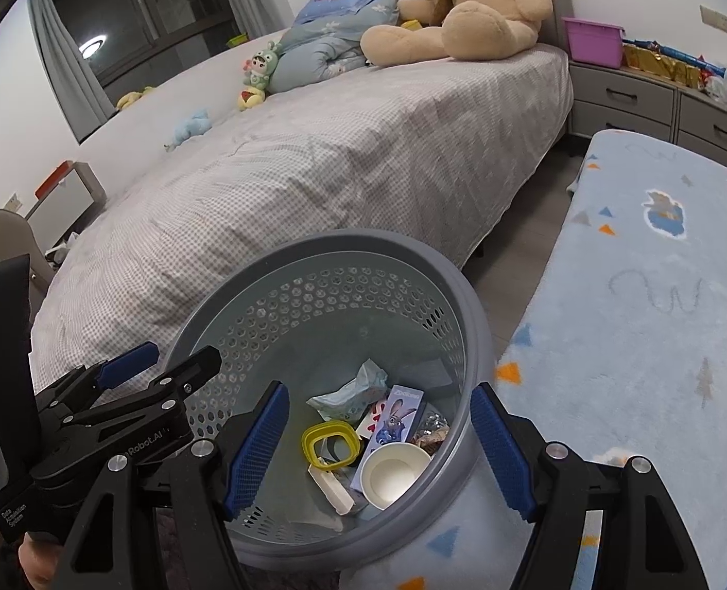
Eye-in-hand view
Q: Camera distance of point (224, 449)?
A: 7.6 centimeters
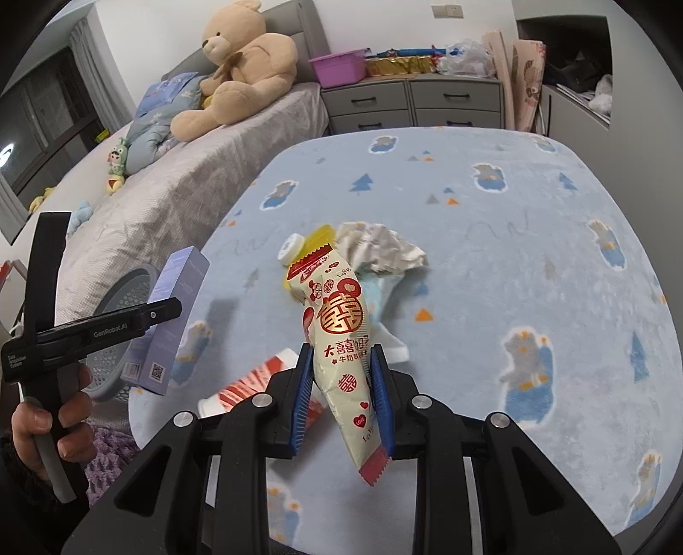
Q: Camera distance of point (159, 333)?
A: 18.3 centimeters
